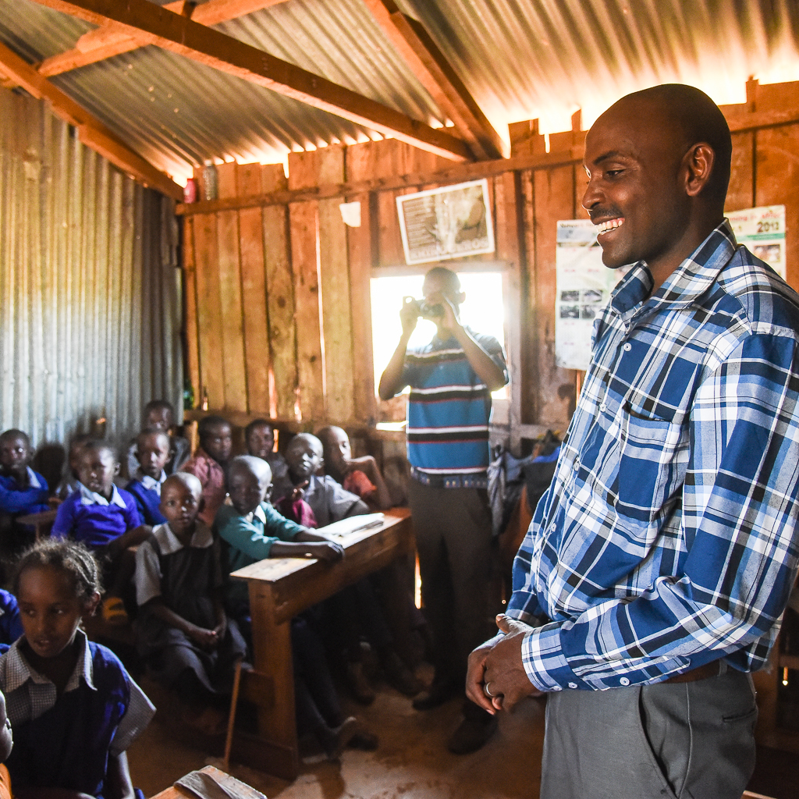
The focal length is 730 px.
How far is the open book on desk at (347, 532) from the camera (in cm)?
400.8
